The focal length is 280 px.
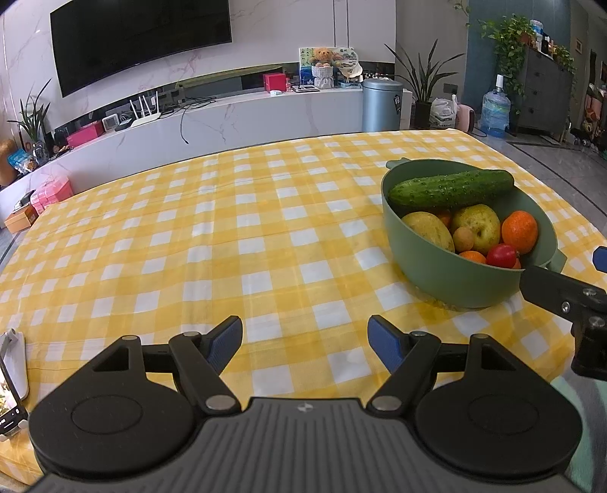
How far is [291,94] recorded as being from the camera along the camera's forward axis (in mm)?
1546

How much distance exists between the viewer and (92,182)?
4.840ft

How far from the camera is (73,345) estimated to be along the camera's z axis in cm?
22.4

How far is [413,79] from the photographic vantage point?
1743 mm

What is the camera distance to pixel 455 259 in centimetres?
19.0

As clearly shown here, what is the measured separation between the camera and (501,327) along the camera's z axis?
223 millimetres

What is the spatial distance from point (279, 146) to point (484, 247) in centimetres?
45.3

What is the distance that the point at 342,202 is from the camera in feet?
1.303

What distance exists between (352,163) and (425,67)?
6.813ft

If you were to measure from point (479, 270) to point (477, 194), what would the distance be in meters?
0.128

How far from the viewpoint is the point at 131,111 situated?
1.486m

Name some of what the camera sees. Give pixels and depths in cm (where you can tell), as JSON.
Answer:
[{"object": "green bowl", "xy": [436, 273], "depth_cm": 21.3}, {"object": "cucumber", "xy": [451, 188], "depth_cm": 26.8}, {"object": "white stand", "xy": [20, 360]}, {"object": "yellow checked tablecloth", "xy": [227, 235], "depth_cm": 35.1}, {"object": "small red fruit", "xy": [502, 256], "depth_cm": 22.3}]

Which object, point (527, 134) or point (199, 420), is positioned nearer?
point (199, 420)

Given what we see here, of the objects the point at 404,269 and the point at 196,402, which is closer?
the point at 196,402

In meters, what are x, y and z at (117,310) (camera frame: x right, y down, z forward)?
(-0.211, 0.064, 0.264)

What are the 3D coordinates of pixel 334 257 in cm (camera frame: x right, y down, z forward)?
(3.2, 0.4, 31.3)

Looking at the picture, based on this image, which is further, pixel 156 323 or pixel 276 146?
pixel 276 146

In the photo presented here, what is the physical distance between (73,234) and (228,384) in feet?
1.385
